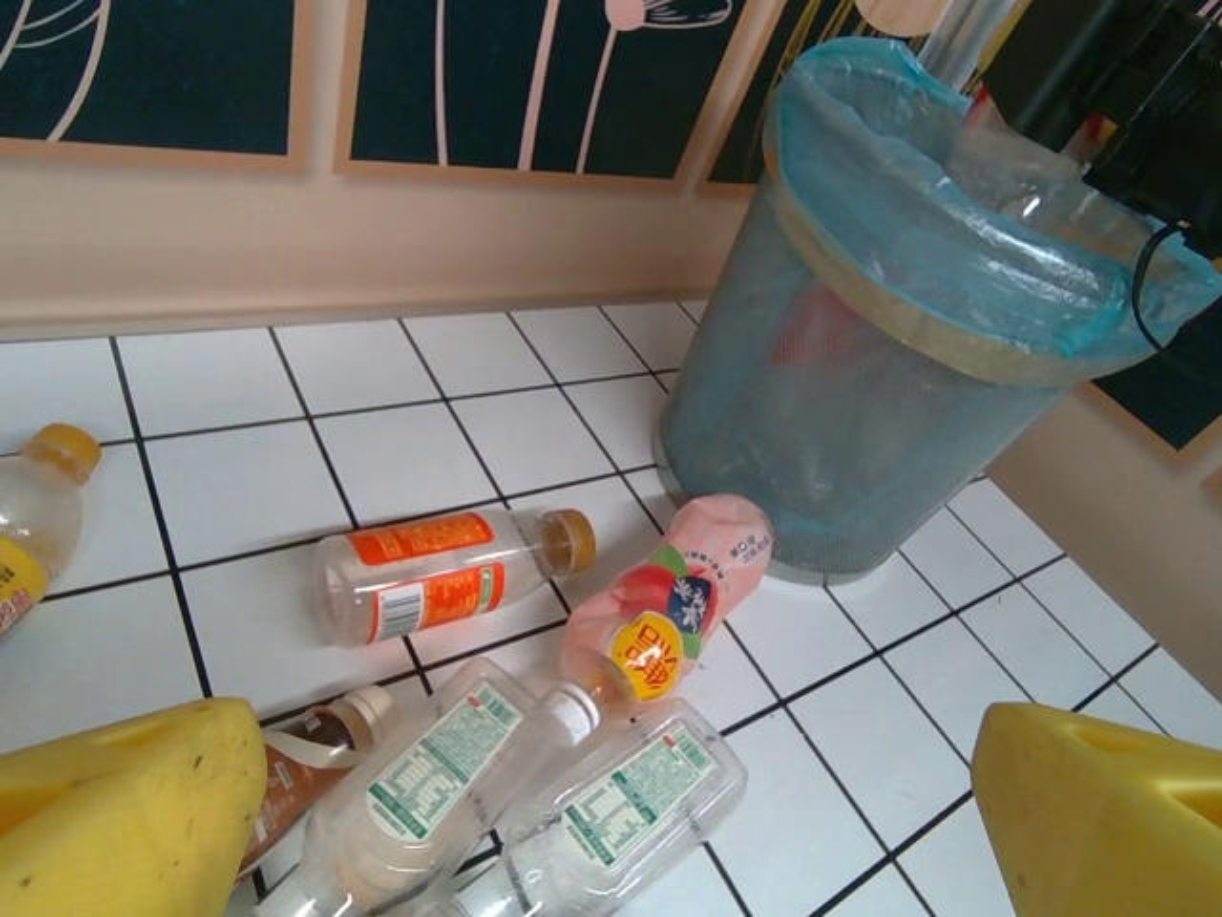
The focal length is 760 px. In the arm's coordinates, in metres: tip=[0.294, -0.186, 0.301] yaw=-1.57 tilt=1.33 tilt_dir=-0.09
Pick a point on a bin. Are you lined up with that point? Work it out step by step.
Bin: pixel (860, 383)
Where the gripper would land if it went straight down: below the picture
Error right in the picture ≈ 0.183 m
Error up in the picture ≈ 0.300 m
Picture right, in the arm's axes = (cos(yaw), sin(yaw)) = (cos(-1.57), sin(-1.57)) = (0.001, -1.000)
Picture up, in the arm's axes = (-sin(yaw), cos(yaw)) = (1.000, 0.001)
Move = error right × picture right + error up × picture up = 0.183 × (0.001, -1.000) + 0.300 × (1.000, 0.001) = (0.300, -0.183) m
Target = tip + move = (0.294, -0.186) + (0.300, -0.183) = (0.594, -0.369) m
Distance to move = √(0.300² + (-0.183)²) = 0.351 m
Lined up (within 0.02 m)? 0.351 ≥ 0.02, so no
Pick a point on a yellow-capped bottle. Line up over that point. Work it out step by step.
Yellow-capped bottle: pixel (39, 507)
Where the gripper would land if it went straight down: below the picture
Error right in the picture ≈ -0.200 m
Error up in the picture ≈ 0.199 m
Picture right, in the arm's axes = (cos(yaw), sin(yaw)) = (cos(-1.57), sin(-1.57)) = (0.001, -1.000)
Picture up, in the arm's axes = (-sin(yaw), cos(yaw)) = (1.000, 0.001)
Move = error right × picture right + error up × picture up = -0.200 × (0.001, -1.000) + 0.199 × (1.000, 0.001) = (0.199, 0.200) m
Target = tip + move = (0.294, -0.186) + (0.199, 0.200) = (0.493, 0.014) m
Distance to move = √(0.199² + 0.200²) = 0.282 m
Lined up before moving (within 0.02 m)? 0.282 ≥ 0.02, so no
